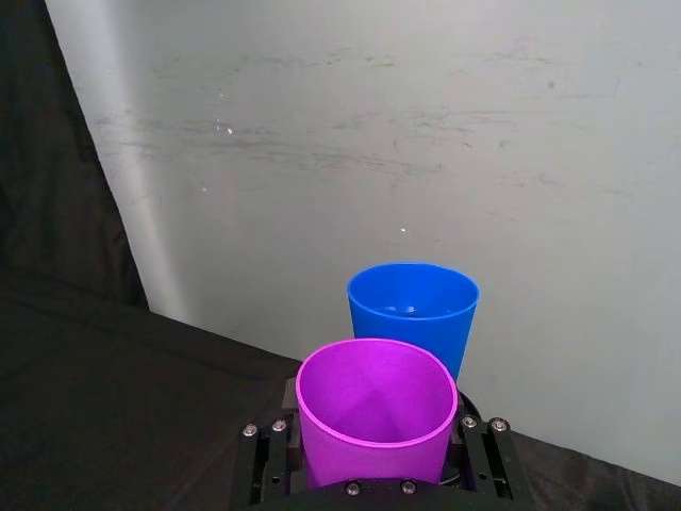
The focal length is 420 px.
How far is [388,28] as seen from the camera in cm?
54.6

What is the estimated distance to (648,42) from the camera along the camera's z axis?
435 mm

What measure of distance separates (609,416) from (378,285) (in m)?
0.592

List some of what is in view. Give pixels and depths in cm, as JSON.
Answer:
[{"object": "blue cup", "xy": [414, 303], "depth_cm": 23.2}, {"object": "purple cup", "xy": [372, 410], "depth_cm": 15.8}]

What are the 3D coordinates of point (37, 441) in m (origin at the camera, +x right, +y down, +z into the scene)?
(-0.256, 0.157, 0.351)

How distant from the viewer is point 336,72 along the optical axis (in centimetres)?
60.2

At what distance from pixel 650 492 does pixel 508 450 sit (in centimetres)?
25.6

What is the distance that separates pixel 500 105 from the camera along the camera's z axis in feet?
1.711

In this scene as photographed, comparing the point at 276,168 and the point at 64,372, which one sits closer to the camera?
the point at 64,372

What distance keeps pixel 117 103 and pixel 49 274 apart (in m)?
0.357

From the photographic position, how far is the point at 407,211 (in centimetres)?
63.6

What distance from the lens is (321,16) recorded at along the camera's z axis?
1.903 ft

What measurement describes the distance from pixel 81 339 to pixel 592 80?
2.154 feet

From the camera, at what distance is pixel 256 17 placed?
62.5cm

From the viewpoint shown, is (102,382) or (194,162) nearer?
(102,382)

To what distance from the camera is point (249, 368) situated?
1.389ft

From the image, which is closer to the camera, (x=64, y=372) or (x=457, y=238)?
(x=64, y=372)

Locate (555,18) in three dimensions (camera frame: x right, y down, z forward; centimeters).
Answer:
(24.1, -26.5, 46.3)
